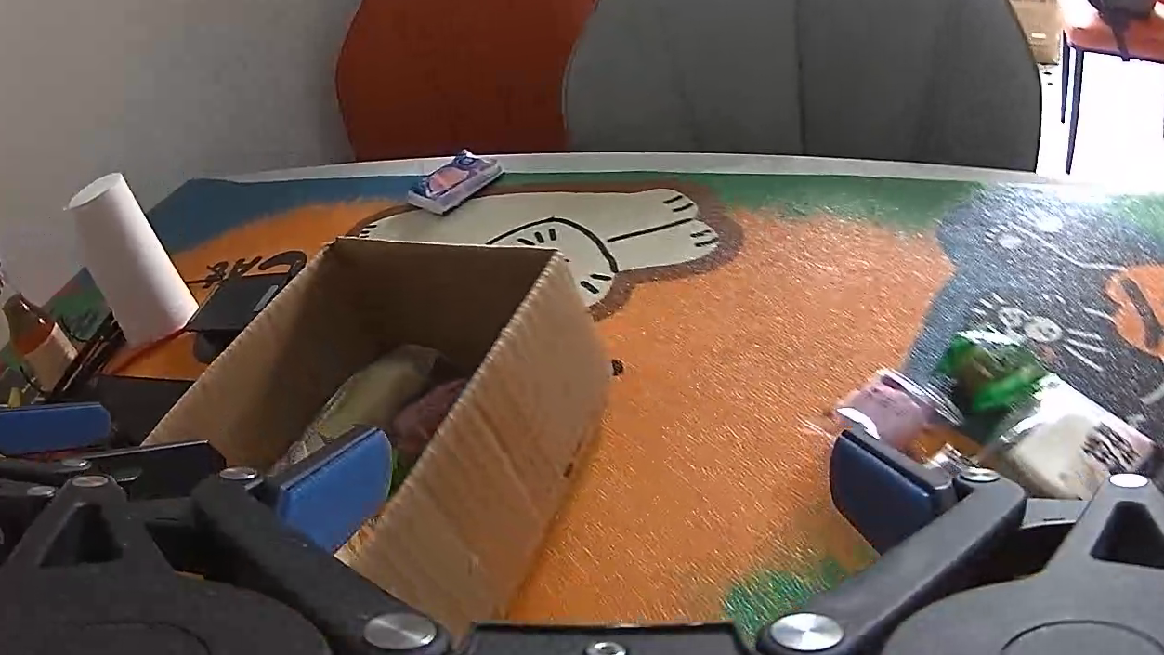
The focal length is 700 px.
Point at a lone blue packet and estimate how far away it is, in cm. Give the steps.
Location: (455, 182)
Endpoints: (417, 207), (488, 160)
Apparent span = sqrt((488 - 417)**2 + (207 - 160)**2) = 85 px
Real span ~ 7.3 cm
Depth = focal length * real span / apparent span = 700 * 7.3 / 85 = 60.1 cm
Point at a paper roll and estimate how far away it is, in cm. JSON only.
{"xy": [121, 257], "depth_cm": 46.2}
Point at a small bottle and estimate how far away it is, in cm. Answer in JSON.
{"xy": [23, 322], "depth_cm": 45.2}
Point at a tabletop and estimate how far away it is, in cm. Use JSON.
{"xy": [752, 304], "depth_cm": 39.5}
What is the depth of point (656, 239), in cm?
46.7
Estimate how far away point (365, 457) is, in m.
0.116
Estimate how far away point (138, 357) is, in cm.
49.5
